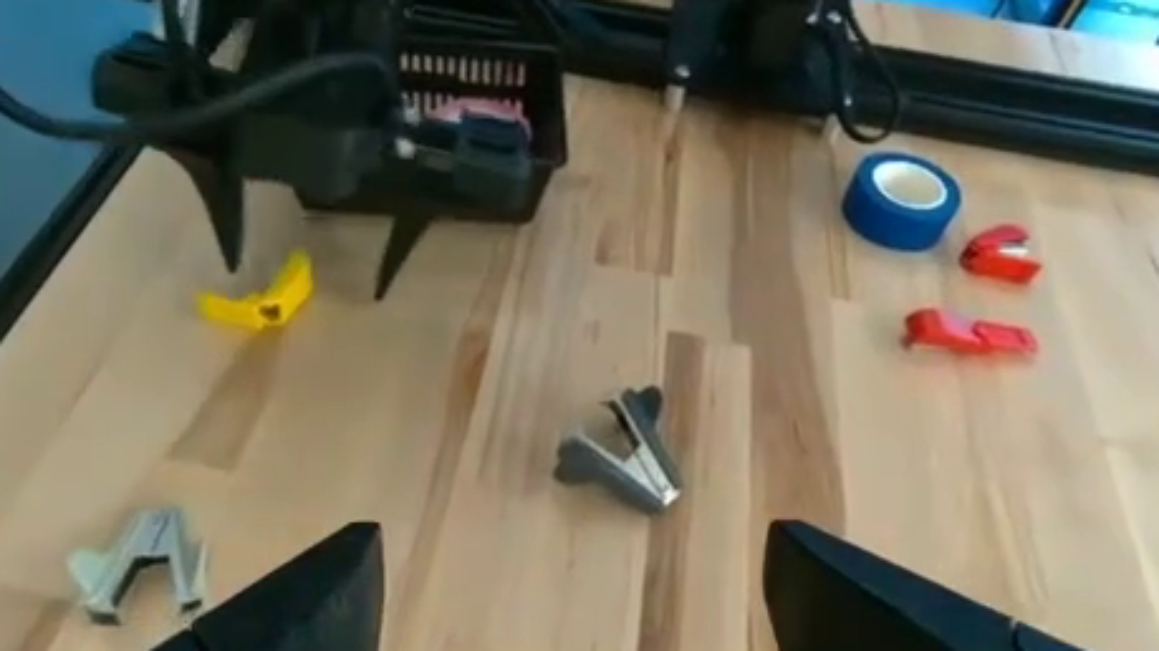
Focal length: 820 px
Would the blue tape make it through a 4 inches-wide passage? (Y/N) Y.
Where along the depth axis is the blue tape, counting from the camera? About 18.6 inches.
